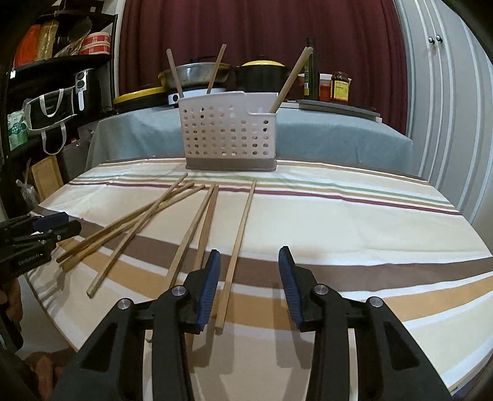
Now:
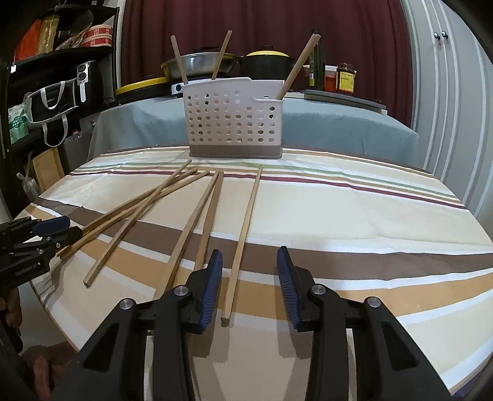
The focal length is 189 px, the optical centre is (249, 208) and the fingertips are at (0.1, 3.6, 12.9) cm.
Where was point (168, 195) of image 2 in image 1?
[165, 209]
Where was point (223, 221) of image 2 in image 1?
[218, 237]
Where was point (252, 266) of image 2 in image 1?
[245, 280]
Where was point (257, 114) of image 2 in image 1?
[251, 128]
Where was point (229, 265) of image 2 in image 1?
[222, 278]
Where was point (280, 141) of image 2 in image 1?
[274, 153]
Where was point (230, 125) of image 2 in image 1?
[225, 139]
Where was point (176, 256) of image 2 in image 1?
[174, 268]
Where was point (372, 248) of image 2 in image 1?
[360, 260]
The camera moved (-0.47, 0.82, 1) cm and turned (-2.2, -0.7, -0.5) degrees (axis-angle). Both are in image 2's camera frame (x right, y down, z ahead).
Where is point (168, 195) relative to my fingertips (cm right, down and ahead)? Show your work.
Same point in image 1: (165, 209)
Lens distortion: small
With the camera's turn undone = (165, 209) rotated by (2.2, 0.7, 0.5) degrees = (168, 201)
Shift in y = 201 − 195 = 6 px, too small to triangulate
Depth by eye ≈ 23.0 cm
Right of the camera ≈ -10.6 cm
Down from the camera ≈ -1.7 cm
From the fingertips = (right, down, depth) − fingertips = (-10.6, -1.7, 23.0) − (0.1, 3.6, 12.9) = (-10.7, -5.3, 10.1) cm
Between the fingers? no
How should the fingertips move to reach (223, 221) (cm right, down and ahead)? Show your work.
Same point in image 1: (218, 237)
Lens distortion: small
With the camera's turn undone = (218, 237) rotated by (2.2, 0.7, 0.5) degrees = (220, 229)
Shift in y = 229 − 221 = 8 px, too small to triangulate
Depth by eye ≈ 18.3 cm
Right of the camera = (x − centre x) × depth / focal length = (223 − 249) × 18.3 / 189 = -2.5 cm
Down from the camera = (y − centre y) × depth / focal length = (221 − 208) × 18.3 / 189 = 1.3 cm
From the fingertips = (right, down, depth) − fingertips = (-2.5, 1.3, 18.3) − (0.1, 3.6, 12.9) = (-2.6, -2.3, 5.4) cm
Between the fingers? no
